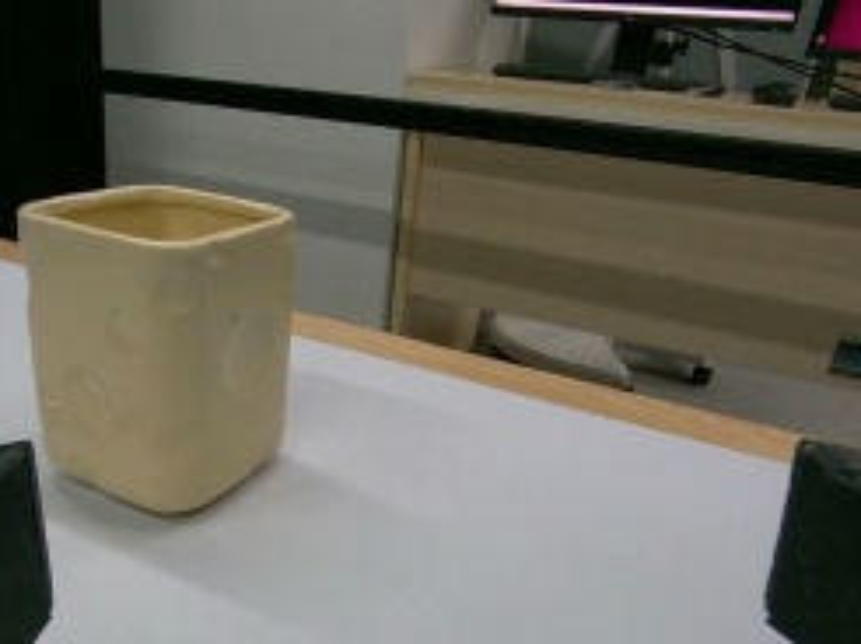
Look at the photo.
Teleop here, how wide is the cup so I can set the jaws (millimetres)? roughly 96 mm
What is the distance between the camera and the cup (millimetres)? roughly 253 mm
